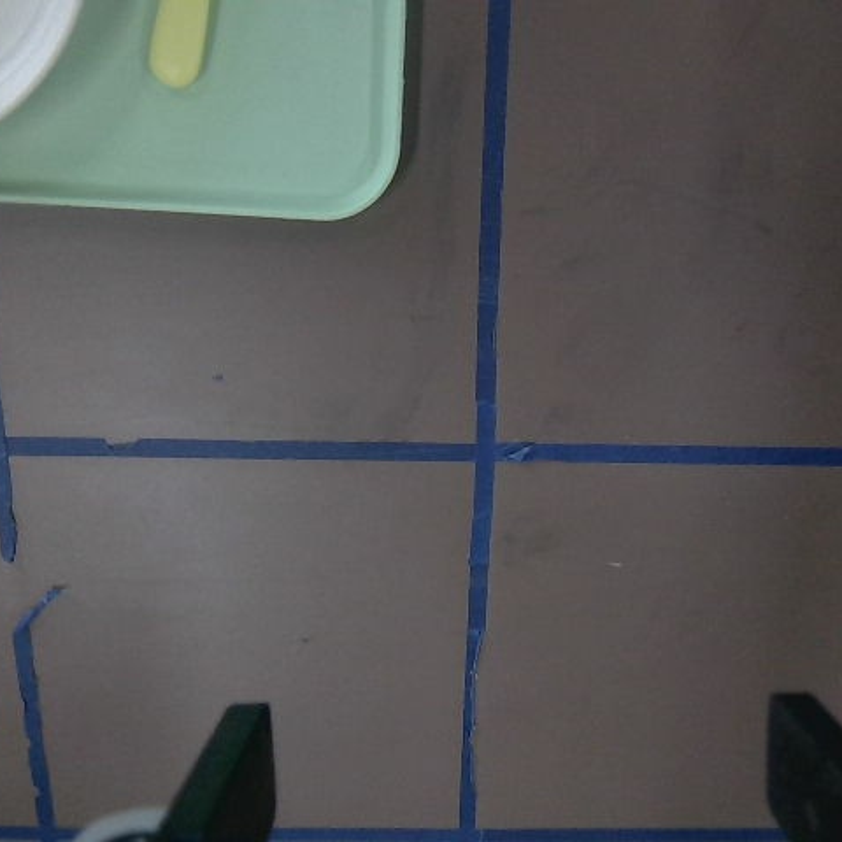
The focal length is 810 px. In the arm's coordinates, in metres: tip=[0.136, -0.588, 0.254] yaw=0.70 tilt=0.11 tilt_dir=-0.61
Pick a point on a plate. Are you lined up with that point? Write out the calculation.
Plate: pixel (13, 39)
Spot straight below the gripper: (467, 433)
Offset right in the picture ≈ -0.192 m
Offset up in the picture ≈ 0.183 m
Picture right, in the arm's axes = (cos(yaw), sin(yaw)) = (cos(0.70), sin(0.70)) = (0.765, 0.644)
Picture up, in the arm's axes = (-sin(yaw), cos(yaw)) = (-0.644, 0.765)
Move = offset right × picture right + offset up × picture up = -0.192 × (0.765, 0.644) + 0.183 × (-0.644, 0.765) = (-0.265, 0.016) m
New position = tip + move = (0.136, -0.588) + (-0.265, 0.016) = (-0.129, -0.572) m
Length of the move = √((-0.265)² + 0.016²) = 0.265 m
Lined up (within 0.02 m)? 0.265 ≥ 0.02, so no
